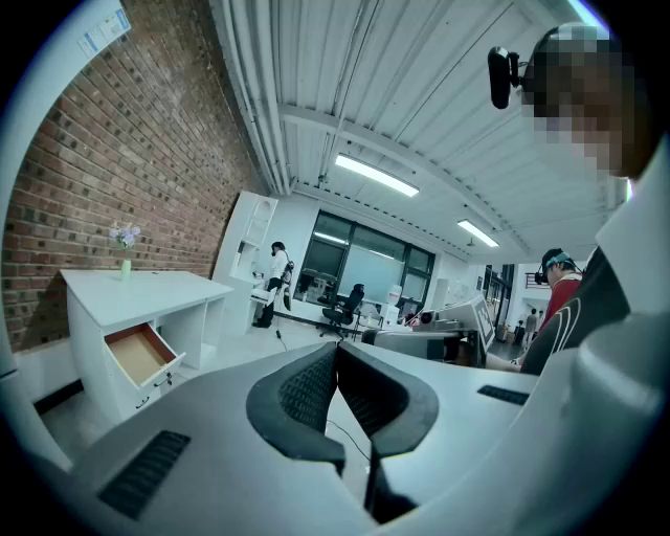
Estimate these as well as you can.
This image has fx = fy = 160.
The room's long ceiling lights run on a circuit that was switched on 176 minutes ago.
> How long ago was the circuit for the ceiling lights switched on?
176 minutes ago
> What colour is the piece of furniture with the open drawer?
It is white.
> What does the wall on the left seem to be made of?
It seems to be made of brick.
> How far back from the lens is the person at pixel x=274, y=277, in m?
2.60 metres
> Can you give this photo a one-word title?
Workspace
